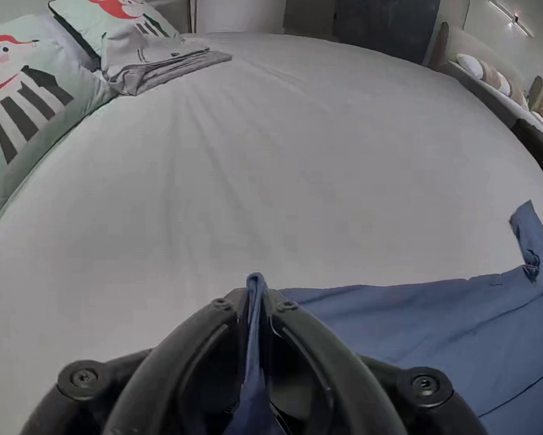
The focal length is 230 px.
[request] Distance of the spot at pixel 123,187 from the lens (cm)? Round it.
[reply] The depth is 24 centimeters.
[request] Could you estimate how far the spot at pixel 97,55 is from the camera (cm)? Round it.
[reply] That's 40 centimeters.
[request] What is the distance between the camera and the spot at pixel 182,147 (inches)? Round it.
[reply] Roughly 11 inches.
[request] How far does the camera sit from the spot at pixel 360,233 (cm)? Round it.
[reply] It's roughly 23 centimeters from the lens.
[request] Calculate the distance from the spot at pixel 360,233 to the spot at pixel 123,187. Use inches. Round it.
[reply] Around 11 inches, point to point.
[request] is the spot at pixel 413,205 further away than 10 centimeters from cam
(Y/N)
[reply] Y
